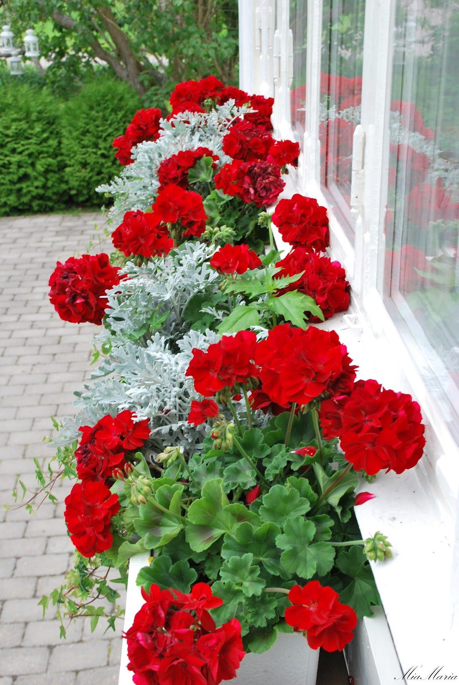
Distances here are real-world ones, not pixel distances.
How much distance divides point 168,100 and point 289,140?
5444mm

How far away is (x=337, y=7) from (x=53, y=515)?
2512mm

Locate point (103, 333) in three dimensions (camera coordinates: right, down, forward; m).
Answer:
(-0.31, -0.02, 1.67)

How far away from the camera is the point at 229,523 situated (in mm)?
1076

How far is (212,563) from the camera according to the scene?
1.09m

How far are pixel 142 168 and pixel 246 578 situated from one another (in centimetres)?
205

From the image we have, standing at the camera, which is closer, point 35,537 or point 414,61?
point 414,61

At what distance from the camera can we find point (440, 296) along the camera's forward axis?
3.28ft

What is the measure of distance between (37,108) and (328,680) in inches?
271

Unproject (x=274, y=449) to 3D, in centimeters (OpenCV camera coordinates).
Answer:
(8, 18, 118)

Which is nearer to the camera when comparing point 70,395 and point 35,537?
point 35,537

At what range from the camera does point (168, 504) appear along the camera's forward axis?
1151 millimetres

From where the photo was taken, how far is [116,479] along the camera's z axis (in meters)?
1.27

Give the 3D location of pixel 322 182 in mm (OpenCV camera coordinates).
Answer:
(272, -469, 2014)

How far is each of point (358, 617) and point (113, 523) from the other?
459mm

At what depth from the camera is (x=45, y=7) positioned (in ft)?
23.4

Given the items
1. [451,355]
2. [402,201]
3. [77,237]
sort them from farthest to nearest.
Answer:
[77,237]
[402,201]
[451,355]

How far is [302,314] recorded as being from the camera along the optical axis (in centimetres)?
142

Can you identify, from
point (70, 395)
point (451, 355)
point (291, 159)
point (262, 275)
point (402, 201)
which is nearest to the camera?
point (451, 355)

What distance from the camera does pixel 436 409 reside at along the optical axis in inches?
39.6

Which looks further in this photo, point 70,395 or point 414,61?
point 70,395

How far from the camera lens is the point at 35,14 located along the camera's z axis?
720 cm

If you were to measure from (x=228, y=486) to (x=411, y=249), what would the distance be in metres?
0.50
